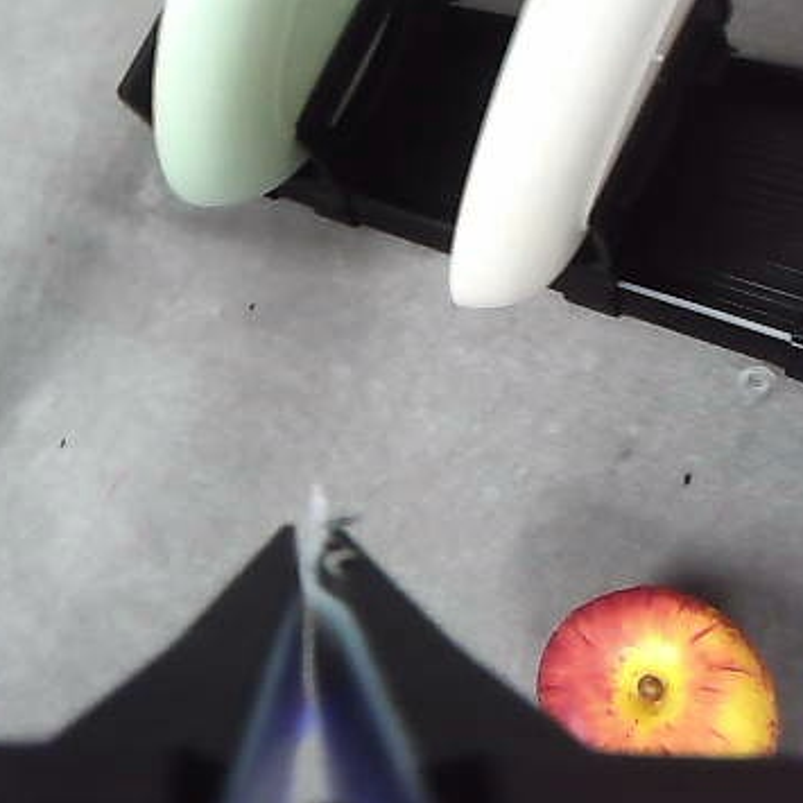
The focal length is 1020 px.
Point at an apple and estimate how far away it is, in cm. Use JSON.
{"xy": [645, 672], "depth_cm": 31.2}
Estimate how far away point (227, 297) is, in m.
0.504
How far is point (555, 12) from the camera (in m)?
0.259
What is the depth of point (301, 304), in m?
0.484
